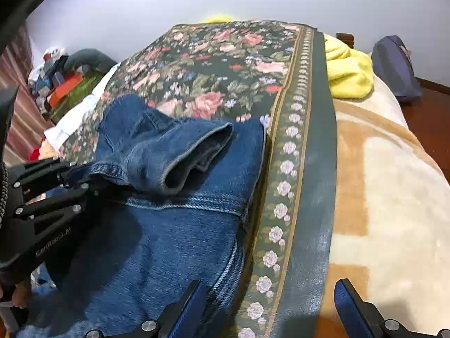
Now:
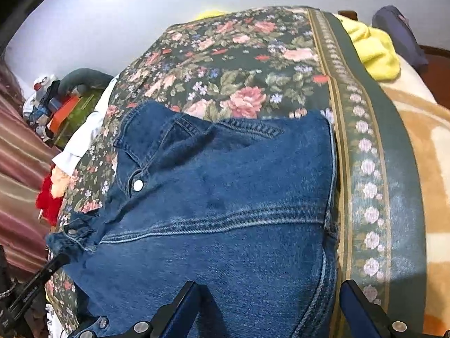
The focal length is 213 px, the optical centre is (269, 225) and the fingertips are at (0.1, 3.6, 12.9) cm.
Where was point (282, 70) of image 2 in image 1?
[247, 79]
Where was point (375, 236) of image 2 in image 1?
[279, 231]
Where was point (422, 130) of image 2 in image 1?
[356, 138]
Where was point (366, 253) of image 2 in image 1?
[267, 246]
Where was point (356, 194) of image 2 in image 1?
[271, 190]
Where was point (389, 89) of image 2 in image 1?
[343, 103]
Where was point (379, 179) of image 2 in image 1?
[294, 178]
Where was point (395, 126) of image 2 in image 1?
[327, 133]
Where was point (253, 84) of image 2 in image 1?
[217, 90]
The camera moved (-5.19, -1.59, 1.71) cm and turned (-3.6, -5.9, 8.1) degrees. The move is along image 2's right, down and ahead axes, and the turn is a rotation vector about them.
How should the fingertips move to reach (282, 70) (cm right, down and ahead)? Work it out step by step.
In image 1: (247, 79)
Lens distortion: too large to triangulate
Depth by eye ≈ 21.9 cm
Right of the camera ≈ 1.7 cm
Down from the camera ≈ -19.7 cm
Offset = (right, down, depth) - fingertips = (1.7, -19.7, 21.9) - (0.1, 3.6, 12.9) = (1.6, -23.3, 9.0) cm
Between the fingers? no
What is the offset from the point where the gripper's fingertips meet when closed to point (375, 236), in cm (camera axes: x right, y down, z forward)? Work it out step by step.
In image 1: (279, 231)
Lens distortion: too large to triangulate
Depth by eye ≈ 13.6 cm
Right of the camera ≈ 7.5 cm
Down from the camera ≈ 0.8 cm
Offset = (right, down, depth) - fingertips = (7.5, 0.8, 13.6) - (0.1, 3.6, 12.9) = (7.4, -2.8, 0.7) cm
Between the fingers? no
